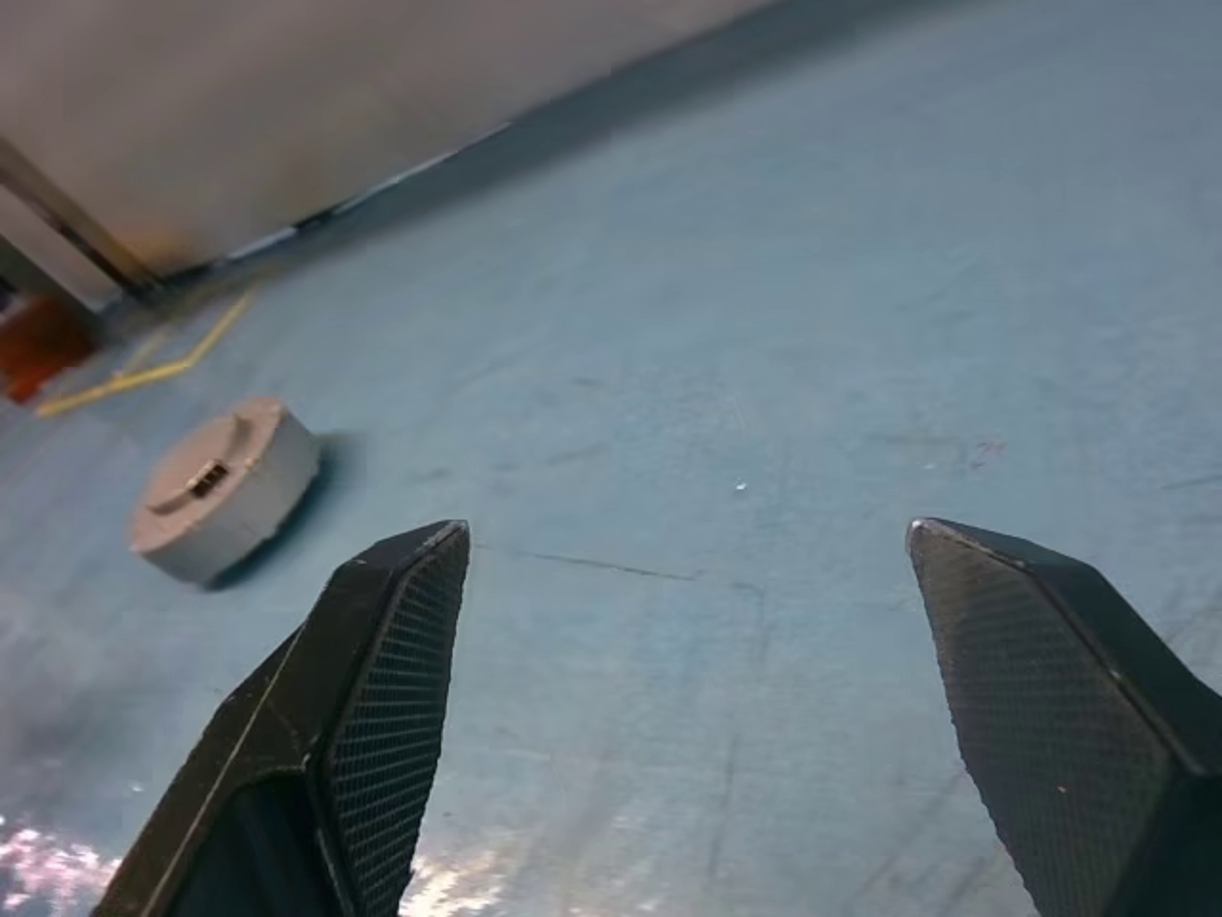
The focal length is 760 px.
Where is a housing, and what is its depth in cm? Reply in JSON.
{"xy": [226, 488], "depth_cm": 32.1}
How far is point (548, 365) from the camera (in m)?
0.320
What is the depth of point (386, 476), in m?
0.331
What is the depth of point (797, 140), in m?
0.340
